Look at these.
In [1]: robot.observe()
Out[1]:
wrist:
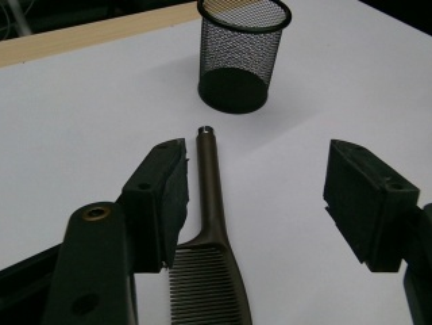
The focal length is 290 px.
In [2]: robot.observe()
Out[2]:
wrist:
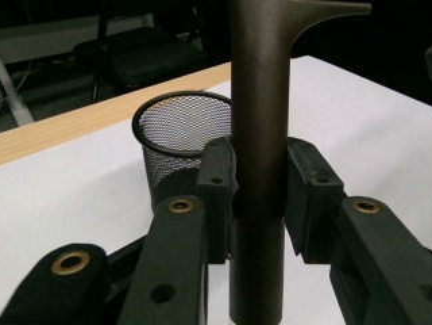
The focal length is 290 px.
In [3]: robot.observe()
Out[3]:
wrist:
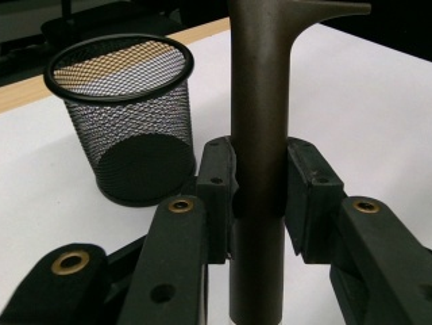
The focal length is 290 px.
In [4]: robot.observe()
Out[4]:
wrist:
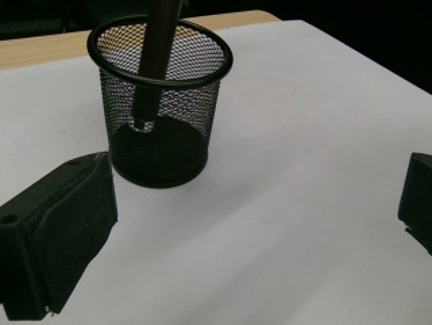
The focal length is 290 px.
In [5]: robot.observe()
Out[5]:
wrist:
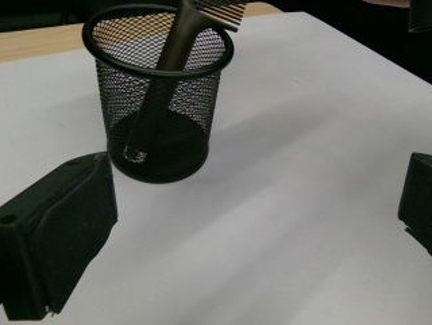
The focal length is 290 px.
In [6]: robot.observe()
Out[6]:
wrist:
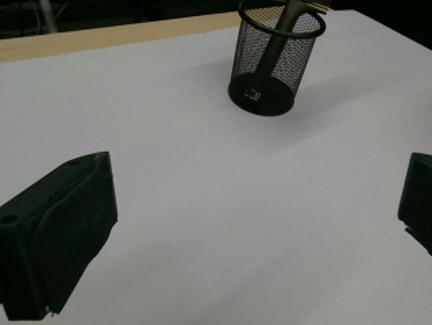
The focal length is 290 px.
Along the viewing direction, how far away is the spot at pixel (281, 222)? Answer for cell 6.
Around 9.5 inches.
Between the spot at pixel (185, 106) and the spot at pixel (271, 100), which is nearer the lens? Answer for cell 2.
The spot at pixel (271, 100).
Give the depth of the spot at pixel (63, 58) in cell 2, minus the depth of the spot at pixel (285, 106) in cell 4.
63.6 inches.
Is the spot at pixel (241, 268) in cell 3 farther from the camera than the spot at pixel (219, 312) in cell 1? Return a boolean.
False
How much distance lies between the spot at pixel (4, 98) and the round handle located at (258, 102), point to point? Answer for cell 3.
Around 15.9 inches.
